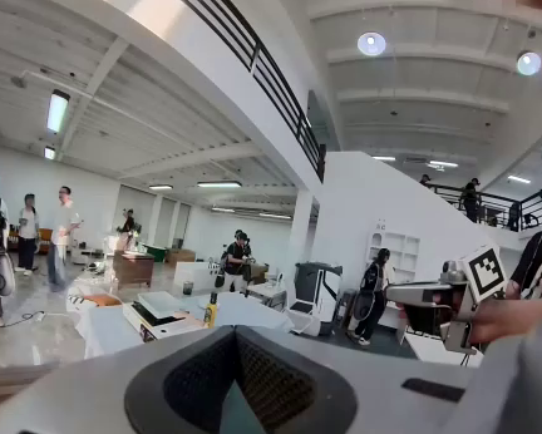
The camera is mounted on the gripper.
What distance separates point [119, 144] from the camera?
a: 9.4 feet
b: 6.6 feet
a
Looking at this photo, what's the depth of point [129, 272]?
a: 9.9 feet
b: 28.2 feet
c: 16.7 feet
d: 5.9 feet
a
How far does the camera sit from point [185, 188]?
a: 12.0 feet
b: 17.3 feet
b
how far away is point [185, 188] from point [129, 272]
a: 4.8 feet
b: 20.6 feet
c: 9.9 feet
c
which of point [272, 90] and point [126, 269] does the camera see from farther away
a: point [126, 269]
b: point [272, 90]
a
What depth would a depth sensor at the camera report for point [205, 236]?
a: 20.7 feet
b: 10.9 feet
a
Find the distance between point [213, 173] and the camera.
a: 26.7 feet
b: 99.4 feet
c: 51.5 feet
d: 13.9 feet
d
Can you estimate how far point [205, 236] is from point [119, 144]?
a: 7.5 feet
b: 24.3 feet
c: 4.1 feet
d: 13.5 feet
d
